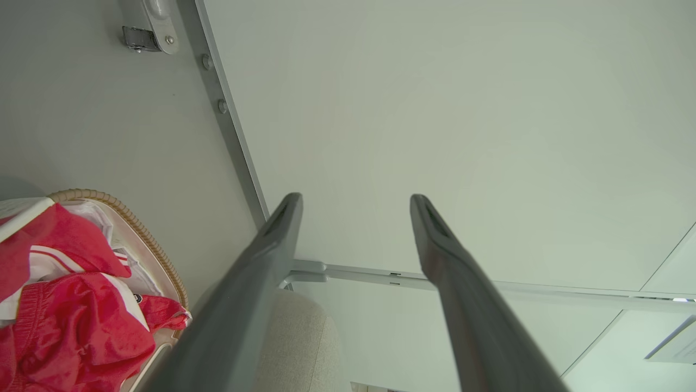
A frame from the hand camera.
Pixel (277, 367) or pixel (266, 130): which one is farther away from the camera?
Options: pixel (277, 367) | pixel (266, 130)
pixel (266, 130)

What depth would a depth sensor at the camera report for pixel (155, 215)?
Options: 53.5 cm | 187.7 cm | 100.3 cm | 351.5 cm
53.5 cm

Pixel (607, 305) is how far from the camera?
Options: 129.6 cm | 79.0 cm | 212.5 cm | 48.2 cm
79.0 cm

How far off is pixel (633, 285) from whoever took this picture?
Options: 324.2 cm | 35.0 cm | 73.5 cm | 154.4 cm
73.5 cm

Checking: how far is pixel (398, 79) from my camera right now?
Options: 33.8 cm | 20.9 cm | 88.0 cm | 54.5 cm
54.5 cm

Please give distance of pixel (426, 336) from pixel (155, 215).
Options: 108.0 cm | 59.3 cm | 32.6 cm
108.0 cm

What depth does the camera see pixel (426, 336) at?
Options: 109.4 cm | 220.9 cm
109.4 cm

